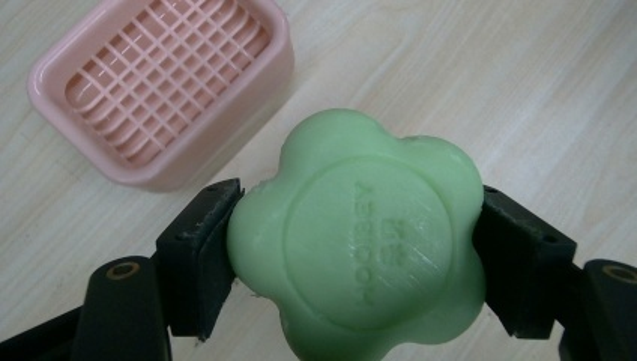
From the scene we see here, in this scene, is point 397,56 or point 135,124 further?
point 397,56

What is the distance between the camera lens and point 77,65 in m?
0.169

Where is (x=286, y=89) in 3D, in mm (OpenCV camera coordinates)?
(-20, -55, 197)

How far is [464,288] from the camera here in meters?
0.077

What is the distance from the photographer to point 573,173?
0.201 metres

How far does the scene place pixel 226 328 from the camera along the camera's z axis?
18.3 cm

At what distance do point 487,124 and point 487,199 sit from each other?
13.8 cm

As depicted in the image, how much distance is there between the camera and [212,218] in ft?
0.245

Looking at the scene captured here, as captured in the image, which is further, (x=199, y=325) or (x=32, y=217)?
(x=32, y=217)

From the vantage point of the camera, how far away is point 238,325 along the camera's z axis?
0.184 m

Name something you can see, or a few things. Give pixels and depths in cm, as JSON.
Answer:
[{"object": "grid floor", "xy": [161, 84], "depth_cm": 17.6}]

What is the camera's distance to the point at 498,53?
20.5 cm

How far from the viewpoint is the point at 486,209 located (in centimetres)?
8.2

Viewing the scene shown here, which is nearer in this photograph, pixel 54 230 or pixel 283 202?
pixel 283 202

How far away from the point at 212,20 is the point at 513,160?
0.640 ft

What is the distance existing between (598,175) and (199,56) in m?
0.250

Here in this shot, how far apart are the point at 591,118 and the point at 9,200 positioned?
352 millimetres

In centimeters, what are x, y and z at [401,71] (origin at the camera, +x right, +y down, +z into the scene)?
(5.1, -6.8, 20.1)
